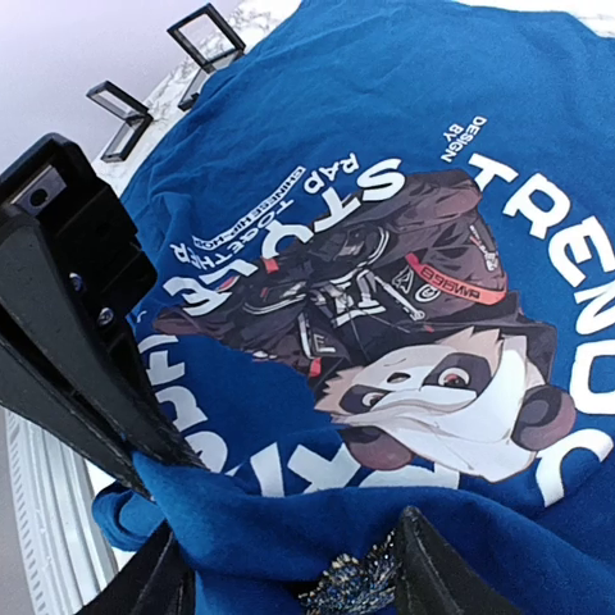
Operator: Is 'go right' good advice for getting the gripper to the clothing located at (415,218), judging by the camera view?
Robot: yes
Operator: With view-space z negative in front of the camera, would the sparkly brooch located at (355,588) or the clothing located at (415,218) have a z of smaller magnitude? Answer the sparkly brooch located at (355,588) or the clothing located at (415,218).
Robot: the sparkly brooch
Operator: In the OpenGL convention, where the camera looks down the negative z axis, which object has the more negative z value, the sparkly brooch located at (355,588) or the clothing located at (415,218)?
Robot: the clothing
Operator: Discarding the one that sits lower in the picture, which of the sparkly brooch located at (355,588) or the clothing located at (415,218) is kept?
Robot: the clothing
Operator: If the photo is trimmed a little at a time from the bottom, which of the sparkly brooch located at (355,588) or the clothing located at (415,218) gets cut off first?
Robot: the sparkly brooch
